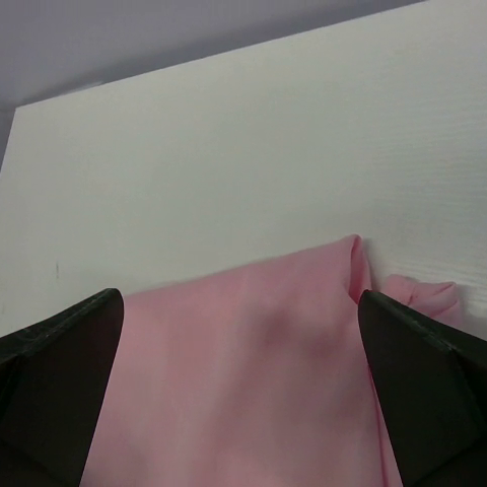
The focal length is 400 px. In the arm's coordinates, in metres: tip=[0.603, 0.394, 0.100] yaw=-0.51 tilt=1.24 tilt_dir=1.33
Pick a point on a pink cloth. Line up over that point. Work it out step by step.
Pink cloth: pixel (240, 388)
Where the gripper would land: (324, 310)
Offset right in the picture ≈ -0.055 m
Offset up in the picture ≈ -0.041 m
Picture right, in the arm's axes = (cos(yaw), sin(yaw)) = (cos(-0.51), sin(-0.51)) = (0.873, -0.488)
Picture up, in the arm's axes = (-sin(yaw), cos(yaw)) = (0.488, 0.873)
Move = offset right × picture right + offset up × picture up = -0.055 × (0.873, -0.488) + (-0.041) × (0.488, 0.873) = (-0.068, -0.009) m
Goal = tip + move = (0.603, 0.394) + (-0.068, -0.009) = (0.535, 0.385) m
Length of the move = √((-0.068)² + (-0.009)²) = 0.069 m
Lined up before the move (within 0.02 m)? 0.069 ≥ 0.02, so no
